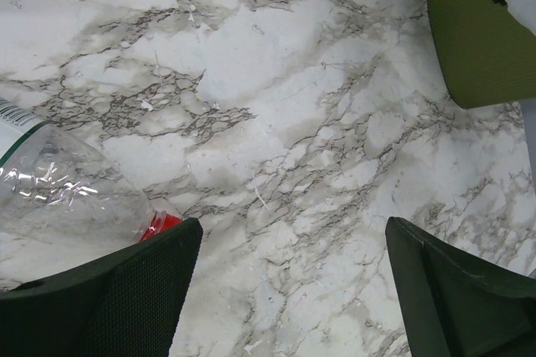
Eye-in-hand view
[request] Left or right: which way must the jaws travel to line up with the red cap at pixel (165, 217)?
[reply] To reach the red cap at pixel (165, 217), the hand has to go left.
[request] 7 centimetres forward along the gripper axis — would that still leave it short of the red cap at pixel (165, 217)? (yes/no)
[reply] no
